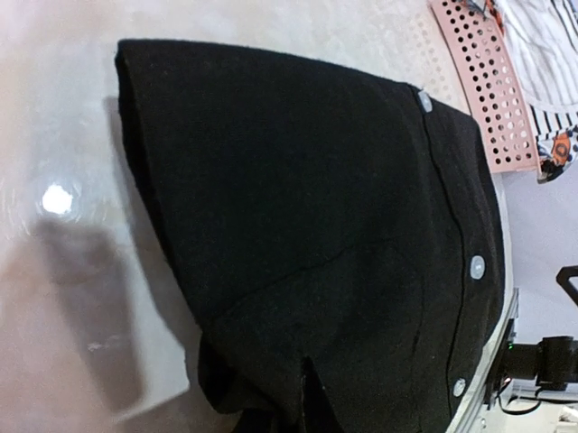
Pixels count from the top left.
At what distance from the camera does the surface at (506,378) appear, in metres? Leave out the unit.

0.364

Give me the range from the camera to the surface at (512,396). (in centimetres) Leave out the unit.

52.2

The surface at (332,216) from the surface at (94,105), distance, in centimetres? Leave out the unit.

8.8

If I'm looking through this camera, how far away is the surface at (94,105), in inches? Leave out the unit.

3.0

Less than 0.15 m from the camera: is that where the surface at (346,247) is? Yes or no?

Yes.

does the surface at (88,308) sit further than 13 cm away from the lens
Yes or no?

No.

